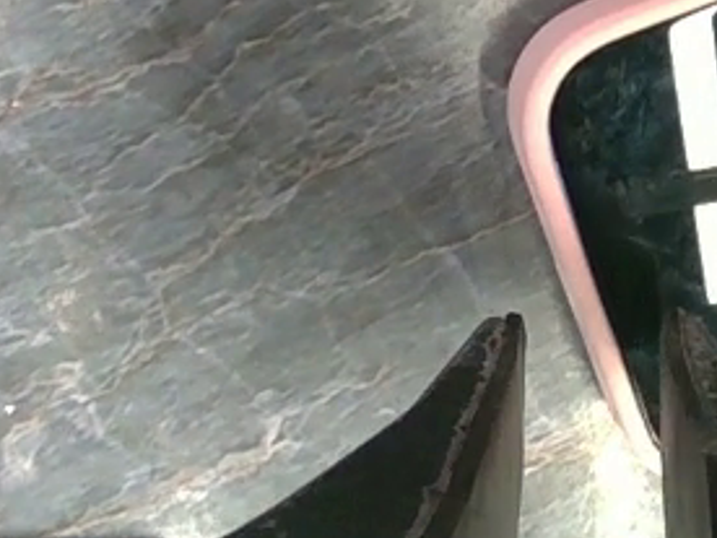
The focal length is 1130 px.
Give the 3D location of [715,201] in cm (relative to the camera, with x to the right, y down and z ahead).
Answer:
(4.9, -0.9, 14.8)

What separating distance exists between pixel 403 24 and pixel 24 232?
0.169ft

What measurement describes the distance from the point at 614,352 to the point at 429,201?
0.035 m

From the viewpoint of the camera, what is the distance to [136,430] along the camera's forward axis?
16.0cm

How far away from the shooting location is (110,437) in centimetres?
16.0

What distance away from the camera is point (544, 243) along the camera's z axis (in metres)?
0.155

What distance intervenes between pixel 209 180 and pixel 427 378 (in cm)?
4.3

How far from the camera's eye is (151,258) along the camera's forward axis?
149 millimetres

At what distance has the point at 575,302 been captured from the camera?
0.153 meters

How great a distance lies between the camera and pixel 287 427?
16.4 cm

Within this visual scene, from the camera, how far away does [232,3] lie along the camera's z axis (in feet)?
0.444

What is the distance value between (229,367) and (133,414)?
0.54 inches

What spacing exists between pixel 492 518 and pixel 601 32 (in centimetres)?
6.4

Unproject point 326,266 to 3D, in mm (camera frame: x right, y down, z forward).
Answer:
(-4, 0, 153)

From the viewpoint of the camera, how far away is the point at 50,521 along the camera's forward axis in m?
0.165

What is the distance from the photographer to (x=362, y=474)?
96mm

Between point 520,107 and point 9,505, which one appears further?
point 9,505

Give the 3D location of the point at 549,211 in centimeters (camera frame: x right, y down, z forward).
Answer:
(2.5, -0.7, 14.6)

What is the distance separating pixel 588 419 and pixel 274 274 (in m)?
0.054
